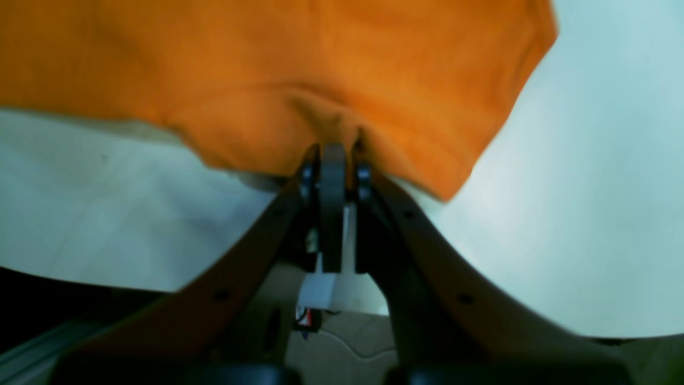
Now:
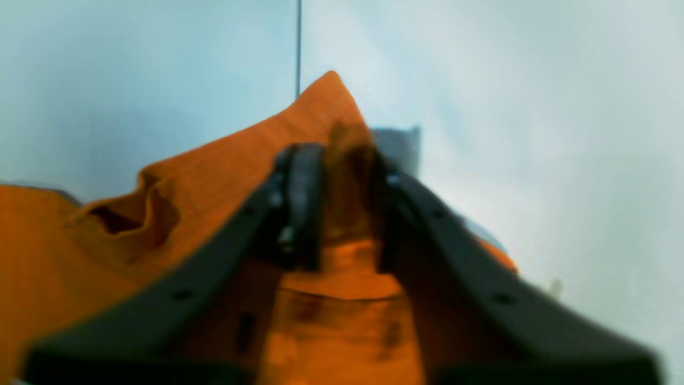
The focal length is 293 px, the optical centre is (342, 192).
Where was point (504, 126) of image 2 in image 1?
out of view
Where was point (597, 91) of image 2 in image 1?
out of view
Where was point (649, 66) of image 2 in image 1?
out of view
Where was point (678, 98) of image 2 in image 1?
out of view
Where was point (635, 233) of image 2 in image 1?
out of view
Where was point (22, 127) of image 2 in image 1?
out of view
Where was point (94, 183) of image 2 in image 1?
out of view
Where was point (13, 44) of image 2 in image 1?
out of view
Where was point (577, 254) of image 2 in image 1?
out of view
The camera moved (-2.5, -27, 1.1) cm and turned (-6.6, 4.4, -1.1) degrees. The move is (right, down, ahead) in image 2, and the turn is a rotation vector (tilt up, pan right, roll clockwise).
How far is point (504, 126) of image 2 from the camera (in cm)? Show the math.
Same point in image 1: out of view, so can't triangulate
Depth by eye ≈ 11.9 cm
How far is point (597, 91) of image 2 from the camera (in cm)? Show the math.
Same point in image 1: out of view, so can't triangulate
Depth by eye ≈ 11.3 cm
